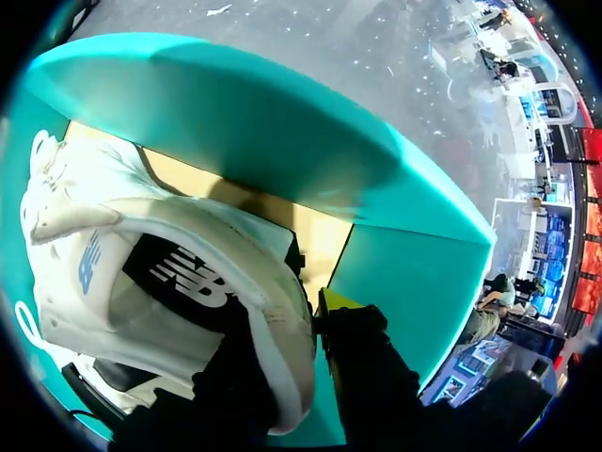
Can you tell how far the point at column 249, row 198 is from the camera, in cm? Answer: Roughly 15.8 centimeters.
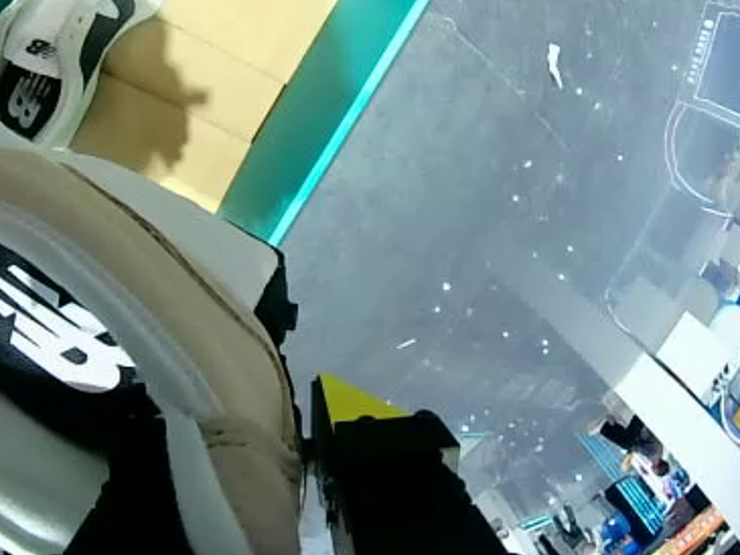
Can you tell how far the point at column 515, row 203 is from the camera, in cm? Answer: Roughly 180.2 centimeters.
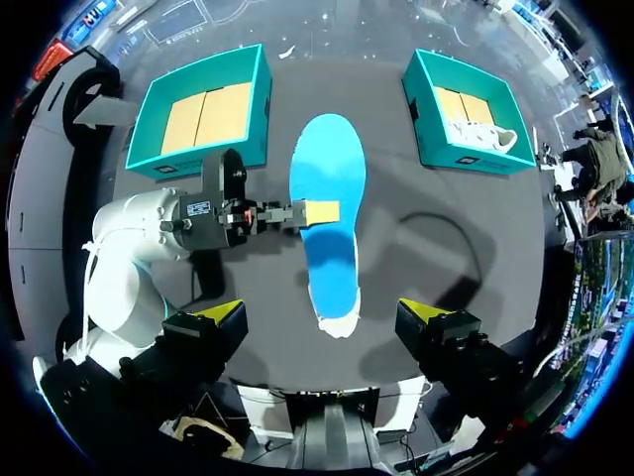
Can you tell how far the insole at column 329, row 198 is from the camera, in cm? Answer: Roughly 23.0 centimeters.
